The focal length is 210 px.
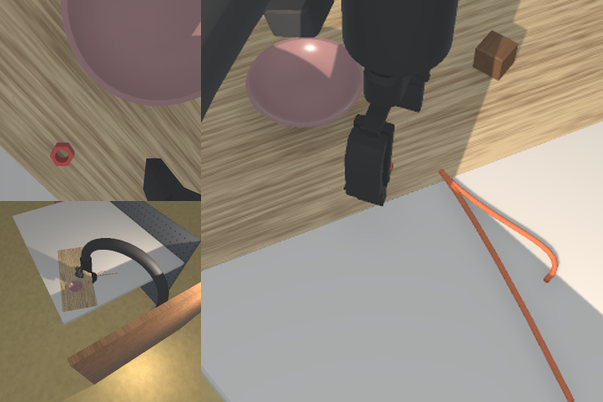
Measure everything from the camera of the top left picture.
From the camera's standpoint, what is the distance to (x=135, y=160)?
0.136 meters

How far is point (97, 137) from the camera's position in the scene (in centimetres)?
13.1

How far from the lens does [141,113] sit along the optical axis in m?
0.129

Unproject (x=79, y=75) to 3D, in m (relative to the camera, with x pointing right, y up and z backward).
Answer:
(-0.012, 0.015, -0.123)

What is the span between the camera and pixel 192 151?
136mm

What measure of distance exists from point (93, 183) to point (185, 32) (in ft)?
0.351

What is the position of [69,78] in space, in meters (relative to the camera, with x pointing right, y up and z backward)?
(-0.018, 0.013, -0.123)

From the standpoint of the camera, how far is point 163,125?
0.132 metres

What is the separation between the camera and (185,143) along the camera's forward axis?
0.442 ft

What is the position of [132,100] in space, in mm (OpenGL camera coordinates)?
(16, 0, -107)

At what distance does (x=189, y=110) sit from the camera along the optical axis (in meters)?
0.130

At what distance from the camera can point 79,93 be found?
125 millimetres

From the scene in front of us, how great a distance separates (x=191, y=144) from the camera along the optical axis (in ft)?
0.443
